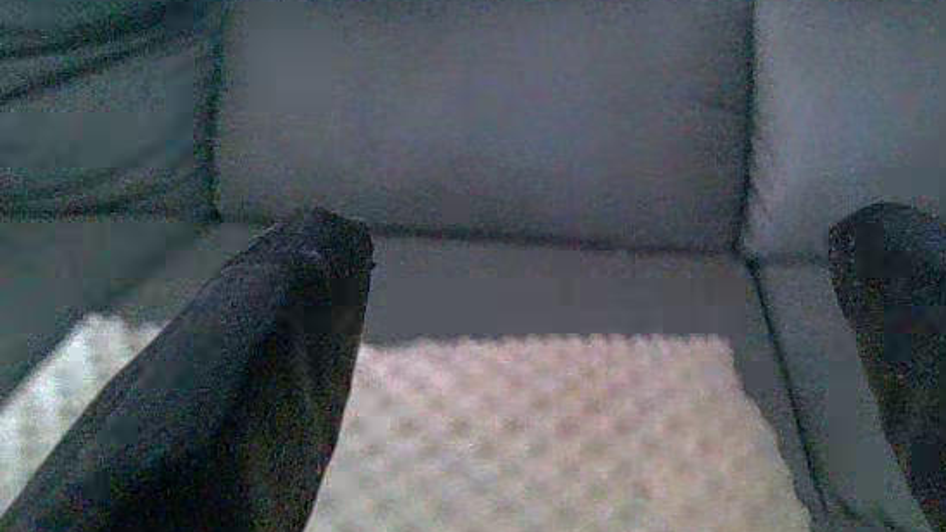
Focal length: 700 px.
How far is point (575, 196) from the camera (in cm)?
65.4
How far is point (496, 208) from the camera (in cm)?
65.6
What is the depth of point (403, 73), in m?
0.666
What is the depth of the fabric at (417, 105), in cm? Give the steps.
Physical size ≈ 51.8 cm
Endpoints: (223, 98), (741, 119)
Size in the image = √((741 - 223)² + (119 - 98)²) = 518 px
Distance from the camera = focal length · physical size / size in the image = 700 · 51.8 / 518 = 70.0 cm
